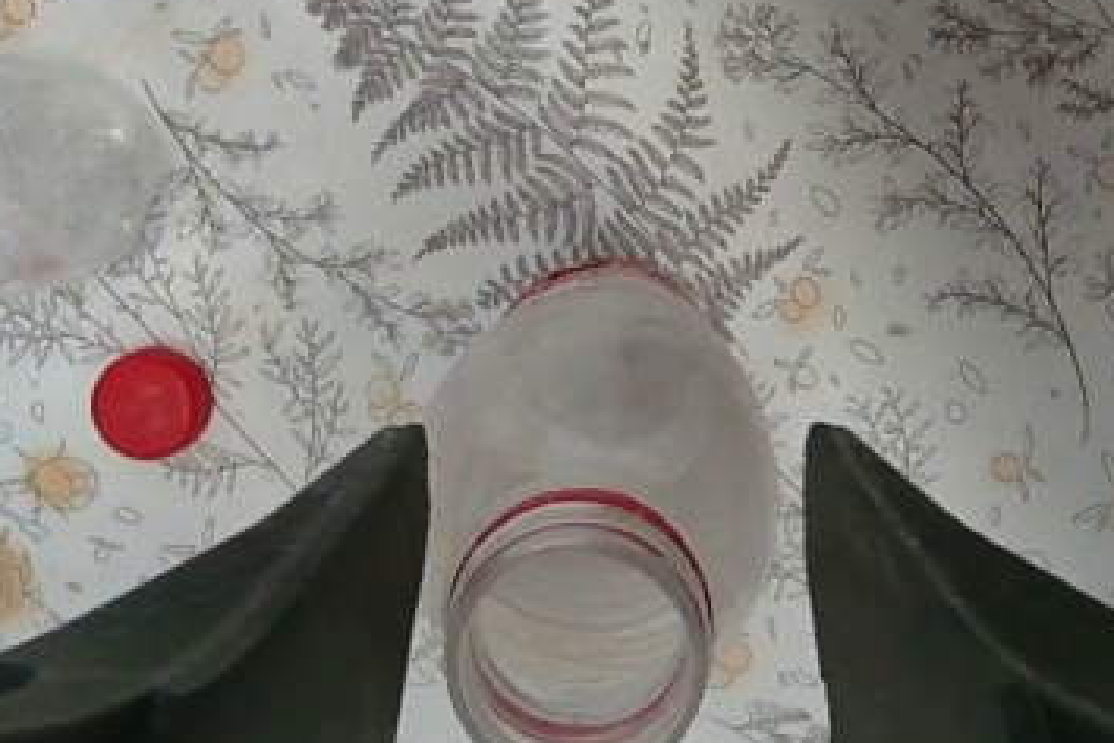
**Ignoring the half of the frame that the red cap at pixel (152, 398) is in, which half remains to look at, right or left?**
right

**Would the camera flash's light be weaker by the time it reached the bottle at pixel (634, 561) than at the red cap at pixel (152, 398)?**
no

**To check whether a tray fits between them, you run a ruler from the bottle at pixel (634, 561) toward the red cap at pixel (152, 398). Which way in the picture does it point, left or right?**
left

